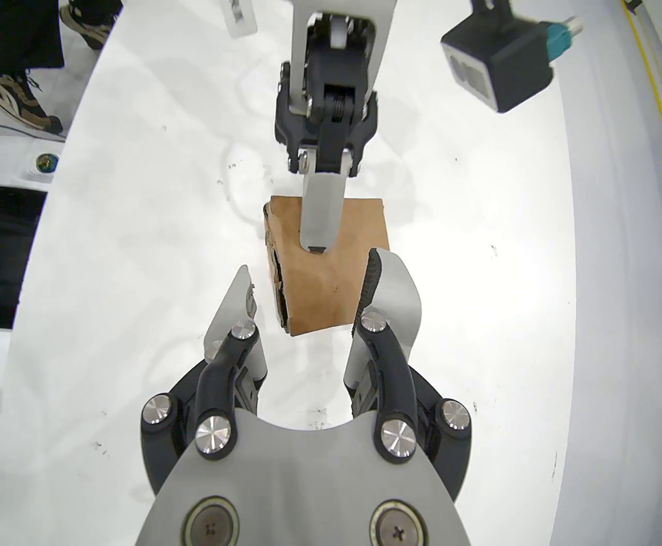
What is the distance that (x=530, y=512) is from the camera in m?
0.251

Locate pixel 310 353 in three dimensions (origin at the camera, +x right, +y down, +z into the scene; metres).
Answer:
(-0.004, 0.079, 0.233)

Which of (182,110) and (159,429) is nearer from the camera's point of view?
(159,429)

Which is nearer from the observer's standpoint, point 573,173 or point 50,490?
point 50,490

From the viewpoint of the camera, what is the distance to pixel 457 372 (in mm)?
255

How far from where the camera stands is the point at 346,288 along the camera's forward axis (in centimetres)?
15.5

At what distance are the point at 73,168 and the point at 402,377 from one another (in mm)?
313

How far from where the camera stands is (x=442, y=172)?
0.281 m

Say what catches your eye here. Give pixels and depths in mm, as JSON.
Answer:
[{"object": "carton", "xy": [331, 279], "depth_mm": 152}]

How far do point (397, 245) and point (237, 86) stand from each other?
23.9 centimetres

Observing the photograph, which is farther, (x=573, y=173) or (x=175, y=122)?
(x=573, y=173)

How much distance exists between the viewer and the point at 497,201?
11.39 inches

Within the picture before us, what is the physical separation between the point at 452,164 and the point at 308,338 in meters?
0.262

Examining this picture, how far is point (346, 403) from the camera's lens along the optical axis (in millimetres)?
233

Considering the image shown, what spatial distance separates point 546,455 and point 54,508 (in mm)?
500

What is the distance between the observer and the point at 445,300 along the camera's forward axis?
263 millimetres

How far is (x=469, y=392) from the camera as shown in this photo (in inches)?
10.04

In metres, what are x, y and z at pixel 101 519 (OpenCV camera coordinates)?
(-0.175, 0.208, 0.190)
